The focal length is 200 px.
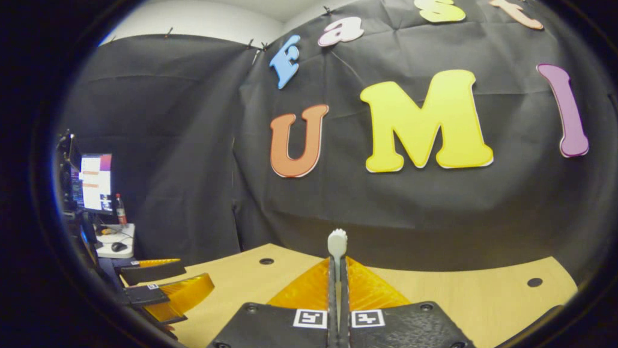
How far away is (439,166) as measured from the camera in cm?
39.5

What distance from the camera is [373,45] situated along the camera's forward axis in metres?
0.537

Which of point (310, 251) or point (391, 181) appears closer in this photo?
point (391, 181)

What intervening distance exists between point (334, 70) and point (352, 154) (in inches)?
16.08

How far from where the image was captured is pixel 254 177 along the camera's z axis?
924 millimetres

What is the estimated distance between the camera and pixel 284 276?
1.729 feet

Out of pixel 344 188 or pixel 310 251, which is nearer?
pixel 344 188

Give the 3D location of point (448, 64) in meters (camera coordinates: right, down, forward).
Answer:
(0.382, -0.366, 0.359)

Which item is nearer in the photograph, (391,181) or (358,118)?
(391,181)

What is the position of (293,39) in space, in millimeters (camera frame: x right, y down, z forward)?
(-135, -889, 872)

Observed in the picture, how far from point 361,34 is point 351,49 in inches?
4.09

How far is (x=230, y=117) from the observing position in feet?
3.463

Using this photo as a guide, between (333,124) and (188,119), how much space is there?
2.738 feet

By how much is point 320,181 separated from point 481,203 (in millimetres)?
497

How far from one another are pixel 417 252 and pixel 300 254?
0.448 m

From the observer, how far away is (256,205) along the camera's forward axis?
934 millimetres

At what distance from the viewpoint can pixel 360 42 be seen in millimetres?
577

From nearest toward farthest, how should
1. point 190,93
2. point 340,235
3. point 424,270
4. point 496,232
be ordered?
point 340,235 < point 496,232 < point 424,270 < point 190,93

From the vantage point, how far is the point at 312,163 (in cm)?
68.3

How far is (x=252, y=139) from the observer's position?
957 millimetres

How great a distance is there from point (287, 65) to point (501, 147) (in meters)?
1.000

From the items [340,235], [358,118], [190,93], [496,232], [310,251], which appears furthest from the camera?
[190,93]

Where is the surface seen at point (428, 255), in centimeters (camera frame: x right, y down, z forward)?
(31.1, 25.3, 40.3)
